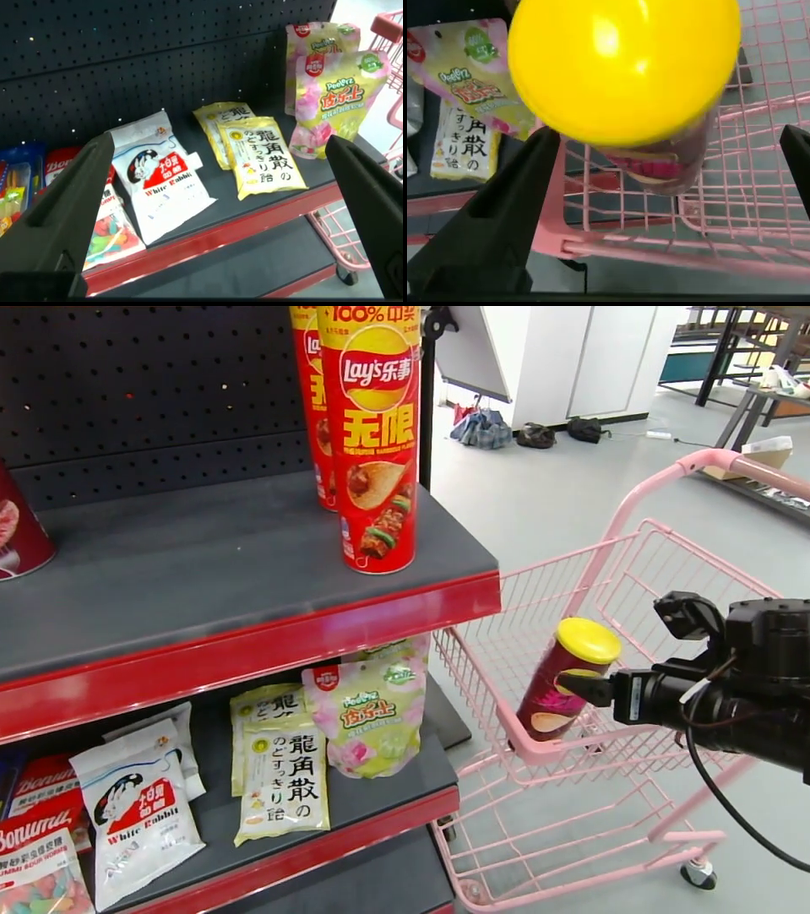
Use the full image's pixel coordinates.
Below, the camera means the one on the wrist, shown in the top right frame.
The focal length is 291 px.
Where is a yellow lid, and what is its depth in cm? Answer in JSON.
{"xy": [620, 60], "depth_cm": 7.6}
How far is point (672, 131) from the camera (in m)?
0.08
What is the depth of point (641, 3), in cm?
7.6
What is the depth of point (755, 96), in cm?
88.6
